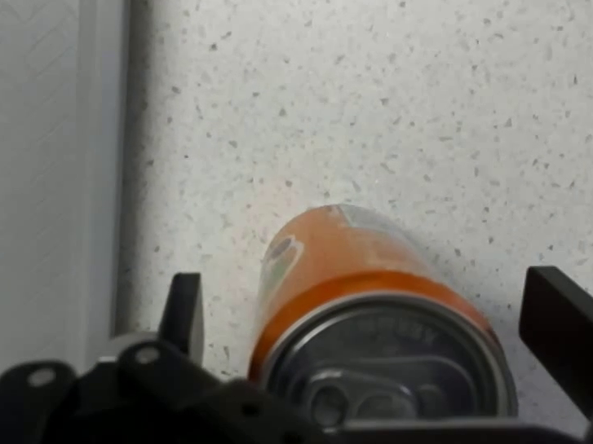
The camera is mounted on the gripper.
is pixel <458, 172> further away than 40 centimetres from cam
no
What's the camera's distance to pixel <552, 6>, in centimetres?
21.3 centimetres, roughly.
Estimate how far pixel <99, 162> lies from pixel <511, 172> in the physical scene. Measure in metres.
The distance is about 0.148 metres.
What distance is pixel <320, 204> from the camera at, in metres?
The camera is 0.223 metres from pixel <320, 204>.
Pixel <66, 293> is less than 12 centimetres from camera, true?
no
